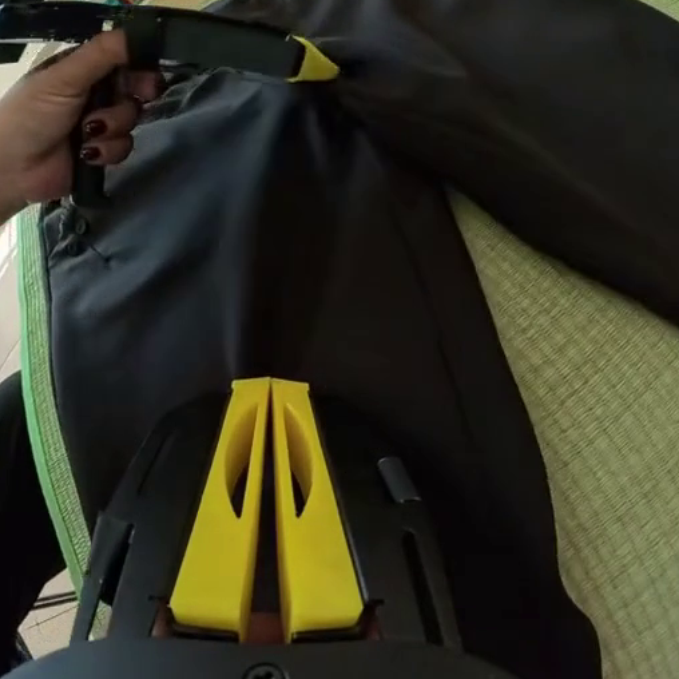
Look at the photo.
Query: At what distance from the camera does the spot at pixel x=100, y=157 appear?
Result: 6.1 inches
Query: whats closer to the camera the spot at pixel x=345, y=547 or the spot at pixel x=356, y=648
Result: the spot at pixel x=356, y=648
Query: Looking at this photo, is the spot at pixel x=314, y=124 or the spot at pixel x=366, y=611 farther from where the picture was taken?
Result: the spot at pixel x=314, y=124
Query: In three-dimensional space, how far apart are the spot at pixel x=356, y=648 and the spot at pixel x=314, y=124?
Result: 8.2 inches
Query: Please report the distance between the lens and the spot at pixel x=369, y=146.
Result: 6.7 inches
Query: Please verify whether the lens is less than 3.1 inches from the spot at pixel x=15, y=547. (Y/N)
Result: N
